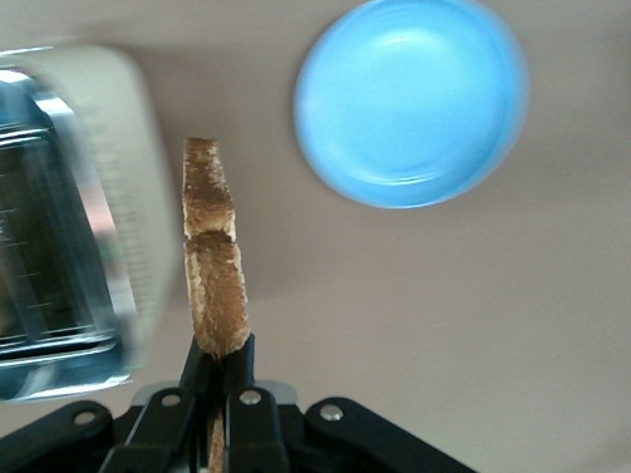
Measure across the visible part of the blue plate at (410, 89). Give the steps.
True size ≈ 22.4 cm
Edges: (295, 99), (527, 99)
Size in the image = 527 - 295 = 232 px
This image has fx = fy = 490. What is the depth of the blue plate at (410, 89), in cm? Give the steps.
Depth = focal length · true size / size in the image = 490 · 22.4 / 232 = 47.3 cm
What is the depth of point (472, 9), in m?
0.419
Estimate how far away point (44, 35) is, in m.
0.454
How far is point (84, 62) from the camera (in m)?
0.360
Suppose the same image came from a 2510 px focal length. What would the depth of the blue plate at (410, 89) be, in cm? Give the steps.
Depth = focal length · true size / size in the image = 2510 · 22.4 / 232 = 242.3 cm
